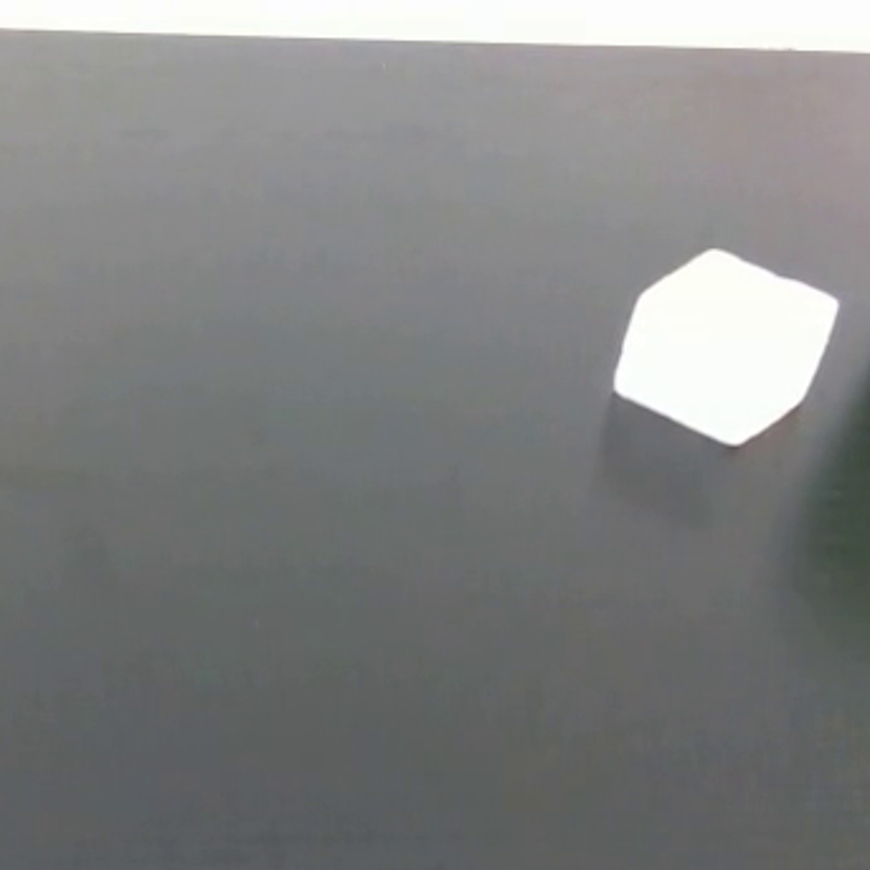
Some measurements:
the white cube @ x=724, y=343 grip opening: 4.8 centimeters.
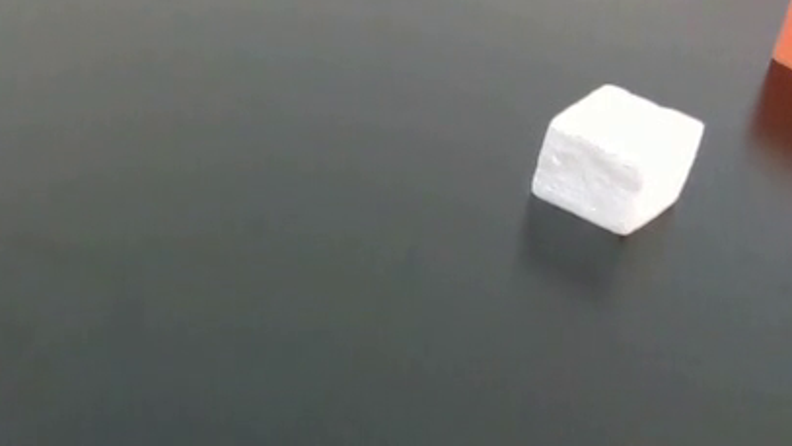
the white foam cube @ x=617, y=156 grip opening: 4.8 centimeters.
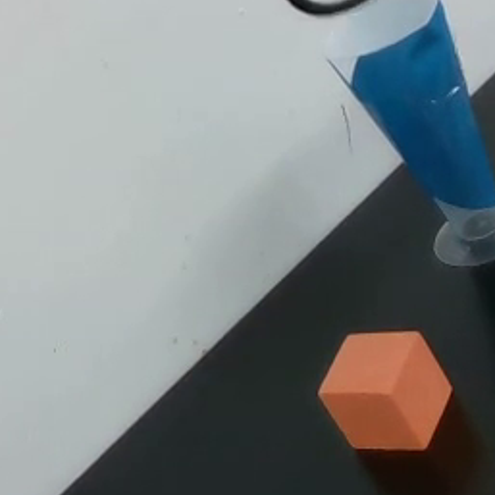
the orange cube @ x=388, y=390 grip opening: 6.2 centimeters.
